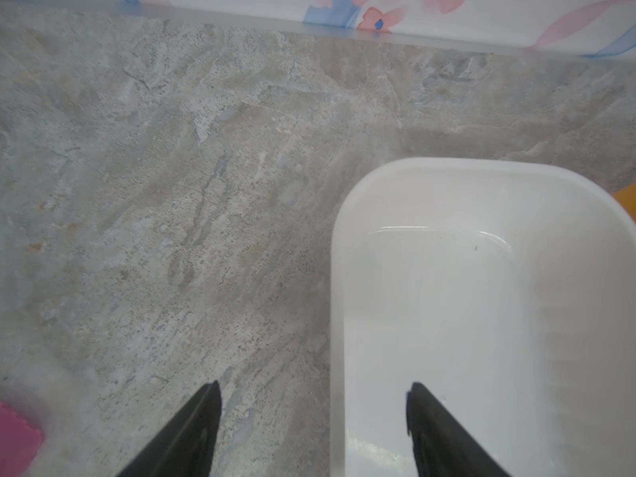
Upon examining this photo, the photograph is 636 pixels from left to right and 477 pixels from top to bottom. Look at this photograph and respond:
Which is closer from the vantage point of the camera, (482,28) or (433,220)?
(433,220)

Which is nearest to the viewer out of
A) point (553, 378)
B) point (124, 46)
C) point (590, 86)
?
point (553, 378)

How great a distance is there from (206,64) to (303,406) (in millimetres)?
259

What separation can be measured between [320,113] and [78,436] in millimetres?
262

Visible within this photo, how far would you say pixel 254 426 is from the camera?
0.162 meters

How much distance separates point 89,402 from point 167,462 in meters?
0.151

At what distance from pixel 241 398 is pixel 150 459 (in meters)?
0.116

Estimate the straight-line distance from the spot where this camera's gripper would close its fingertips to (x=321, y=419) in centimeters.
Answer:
8.8

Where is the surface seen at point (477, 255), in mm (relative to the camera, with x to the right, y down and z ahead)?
(114, 12, 193)

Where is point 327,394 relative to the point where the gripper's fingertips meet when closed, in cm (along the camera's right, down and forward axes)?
(0.8, 4.0, 7.5)

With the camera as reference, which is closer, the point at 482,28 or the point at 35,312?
the point at 35,312

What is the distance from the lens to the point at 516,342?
0.582 ft

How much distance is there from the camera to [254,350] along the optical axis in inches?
6.83

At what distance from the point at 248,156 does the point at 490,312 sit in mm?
205

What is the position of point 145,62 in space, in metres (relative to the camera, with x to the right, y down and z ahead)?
(-0.145, -0.138, 0.225)

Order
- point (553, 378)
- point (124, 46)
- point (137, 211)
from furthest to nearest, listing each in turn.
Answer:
point (124, 46), point (137, 211), point (553, 378)

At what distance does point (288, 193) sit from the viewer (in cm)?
20.4

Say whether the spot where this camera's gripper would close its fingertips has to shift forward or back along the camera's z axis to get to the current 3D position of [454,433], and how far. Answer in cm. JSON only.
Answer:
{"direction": "back", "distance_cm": 2.5}

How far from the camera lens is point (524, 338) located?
17.7cm

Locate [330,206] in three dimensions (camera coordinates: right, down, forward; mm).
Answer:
(9, -22, 203)

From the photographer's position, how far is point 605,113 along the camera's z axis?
0.809ft

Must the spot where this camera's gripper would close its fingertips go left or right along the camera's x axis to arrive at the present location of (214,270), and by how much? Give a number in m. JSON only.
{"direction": "left", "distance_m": 0.070}

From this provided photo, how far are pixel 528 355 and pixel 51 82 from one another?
399 mm

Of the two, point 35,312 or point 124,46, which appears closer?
point 35,312

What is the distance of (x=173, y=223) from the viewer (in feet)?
0.628

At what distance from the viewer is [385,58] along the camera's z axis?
0.803ft

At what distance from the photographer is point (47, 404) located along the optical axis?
6.17 inches
